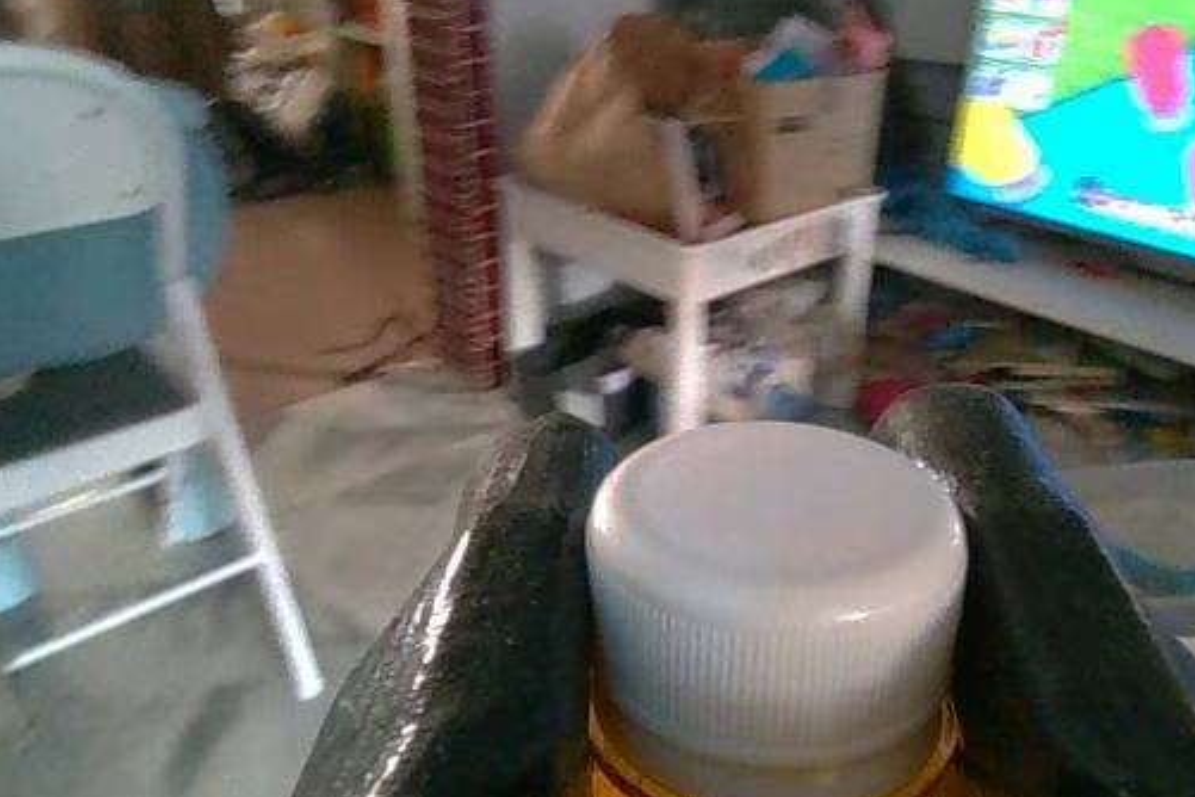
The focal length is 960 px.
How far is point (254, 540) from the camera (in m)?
1.02
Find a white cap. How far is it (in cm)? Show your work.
Pixel: (778, 564)
Edge pixels: (594, 597), (952, 639)
Apparent span = sqrt((952 - 594)**2 + (639 - 597)**2) = 360 px
Real span ~ 2.6 cm
Distance from the camera = focal length * real span / apparent span = 960 * 2.6 / 360 = 6.9 cm
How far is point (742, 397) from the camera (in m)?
1.49
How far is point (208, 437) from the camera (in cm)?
95.4
